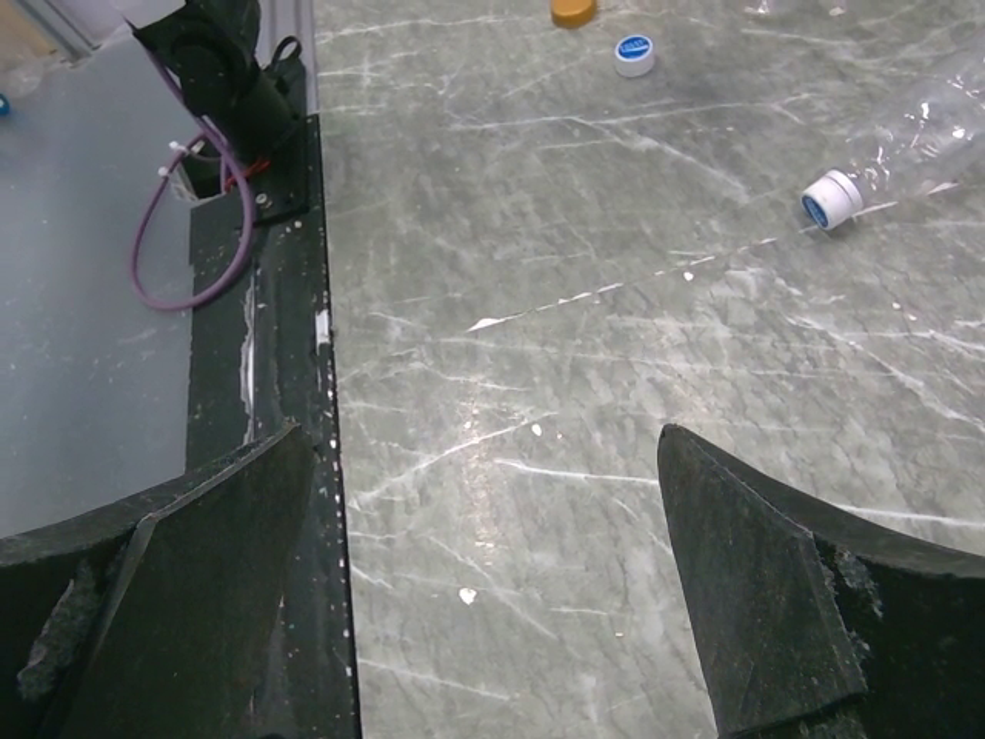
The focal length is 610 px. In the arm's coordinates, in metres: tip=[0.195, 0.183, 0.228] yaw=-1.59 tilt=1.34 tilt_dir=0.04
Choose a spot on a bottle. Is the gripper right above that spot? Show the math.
Bottle: at (921, 137)
Spot straight below the gripper: (588, 565)
Offset right in the image ≈ 0.228 m
Offset up in the image ≈ 0.250 m
Image right, in the arm's axes = (cos(yaw), sin(yaw)) = (cos(-1.59), sin(-1.59)) = (-0.019, -1.000)
Image up, in the arm's axes = (-sin(yaw), cos(yaw)) = (1.000, -0.019)
Move = offset right * image right + offset up * image up = 0.228 * (-0.019, -1.000) + 0.250 * (1.000, -0.019) = (0.246, -0.233) m
Goal = tip + move = (0.195, 0.183) + (0.246, -0.233) = (0.441, -0.050) m
Distance to move = sqrt(0.246^2 + (-0.233)^2) = 0.339 m
Lined up (within 0.02 m)? 0.339 >= 0.02, so no
